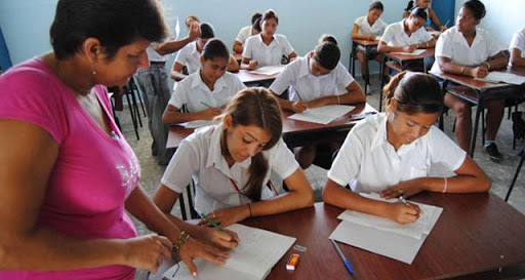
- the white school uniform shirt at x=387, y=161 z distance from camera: 177.9 cm
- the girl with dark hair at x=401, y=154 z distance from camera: 176.9 cm
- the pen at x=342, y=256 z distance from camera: 138.4 cm
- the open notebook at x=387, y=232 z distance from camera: 148.4 cm
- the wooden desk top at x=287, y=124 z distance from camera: 249.1 cm
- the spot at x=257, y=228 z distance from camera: 152.4 cm
